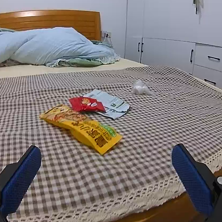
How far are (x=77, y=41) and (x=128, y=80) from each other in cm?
63.5

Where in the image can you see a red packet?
[86,104]

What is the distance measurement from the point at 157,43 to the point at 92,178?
71.96 inches

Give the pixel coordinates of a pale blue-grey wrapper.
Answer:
[109, 103]

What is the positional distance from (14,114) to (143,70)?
81.9 cm

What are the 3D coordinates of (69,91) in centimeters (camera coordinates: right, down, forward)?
(-15.6, -7.3, 60.2)

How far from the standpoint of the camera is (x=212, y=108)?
520 mm

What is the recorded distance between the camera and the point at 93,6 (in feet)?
6.29

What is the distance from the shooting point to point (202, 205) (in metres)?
0.07

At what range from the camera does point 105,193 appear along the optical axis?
20.4cm

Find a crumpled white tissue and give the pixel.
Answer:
(140,88)

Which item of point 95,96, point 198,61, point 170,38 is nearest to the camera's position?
point 95,96

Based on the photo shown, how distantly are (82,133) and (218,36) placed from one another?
1349 mm

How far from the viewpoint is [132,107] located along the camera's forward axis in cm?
51.5

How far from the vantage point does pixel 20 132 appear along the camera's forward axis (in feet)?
1.00

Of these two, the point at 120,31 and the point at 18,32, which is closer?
the point at 18,32

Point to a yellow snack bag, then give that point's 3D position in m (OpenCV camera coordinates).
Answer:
[81, 128], at (-0.058, 0.034, 0.315)

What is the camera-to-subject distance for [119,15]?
6.974ft

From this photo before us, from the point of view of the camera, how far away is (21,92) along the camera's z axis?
1.793 ft

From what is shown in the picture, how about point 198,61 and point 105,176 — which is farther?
point 198,61

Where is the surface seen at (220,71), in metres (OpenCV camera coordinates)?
(0.909, -0.308, 1.104)
